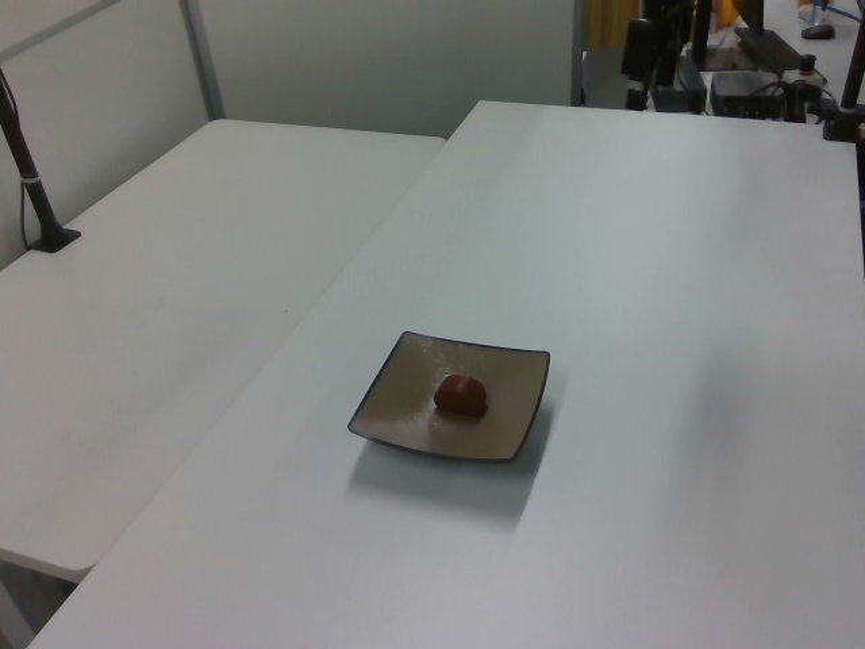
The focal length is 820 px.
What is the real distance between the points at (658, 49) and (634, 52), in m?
0.038
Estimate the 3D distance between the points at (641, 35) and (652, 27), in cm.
1.4
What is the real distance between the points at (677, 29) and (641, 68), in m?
0.088
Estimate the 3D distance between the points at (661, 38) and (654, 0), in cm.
4.4
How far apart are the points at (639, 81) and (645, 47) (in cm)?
4.4
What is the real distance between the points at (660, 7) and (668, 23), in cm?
2.9
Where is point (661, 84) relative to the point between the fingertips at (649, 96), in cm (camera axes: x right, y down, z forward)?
2.3, -2.3, 2.9
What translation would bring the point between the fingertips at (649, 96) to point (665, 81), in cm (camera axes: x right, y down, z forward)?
2.6, -2.5, 2.5
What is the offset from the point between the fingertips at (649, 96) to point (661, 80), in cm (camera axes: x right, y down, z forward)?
2.2, -2.7, 2.7
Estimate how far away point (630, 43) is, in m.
0.888
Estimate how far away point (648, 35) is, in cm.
87.5
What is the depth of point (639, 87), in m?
0.922
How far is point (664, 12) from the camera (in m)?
0.893
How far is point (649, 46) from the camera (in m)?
0.883
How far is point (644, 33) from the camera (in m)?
0.876
